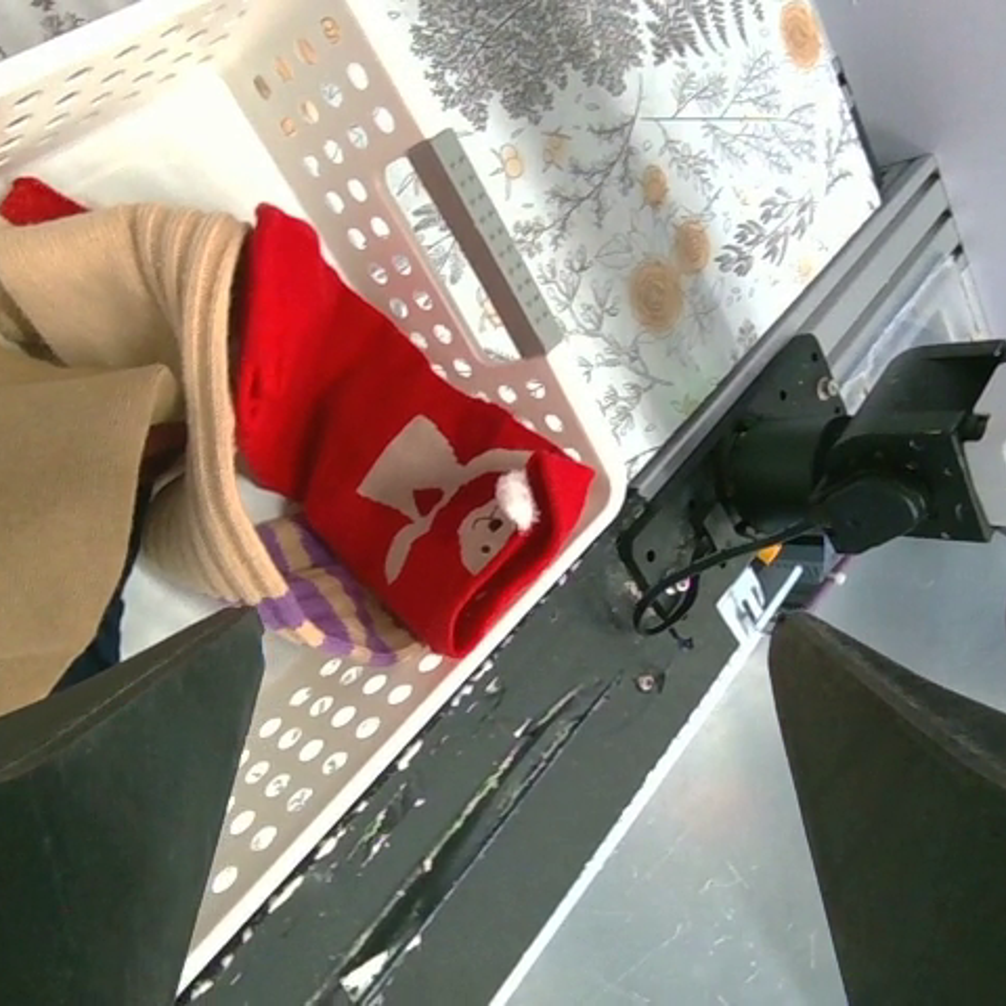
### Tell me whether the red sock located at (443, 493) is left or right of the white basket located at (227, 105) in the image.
right

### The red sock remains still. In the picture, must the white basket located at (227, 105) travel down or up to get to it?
down

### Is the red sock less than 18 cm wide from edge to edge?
yes

